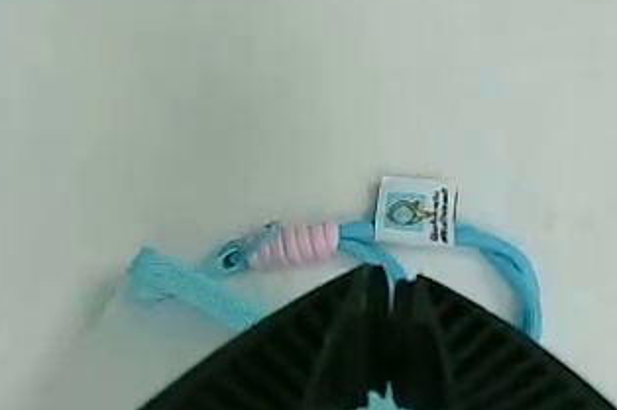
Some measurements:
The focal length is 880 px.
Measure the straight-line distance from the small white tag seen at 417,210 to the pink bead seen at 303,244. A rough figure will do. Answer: 4 centimetres
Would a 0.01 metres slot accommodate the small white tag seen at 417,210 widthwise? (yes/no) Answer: no
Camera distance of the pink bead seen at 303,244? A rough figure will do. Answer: 32 centimetres
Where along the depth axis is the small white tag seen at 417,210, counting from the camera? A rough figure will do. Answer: 33 centimetres
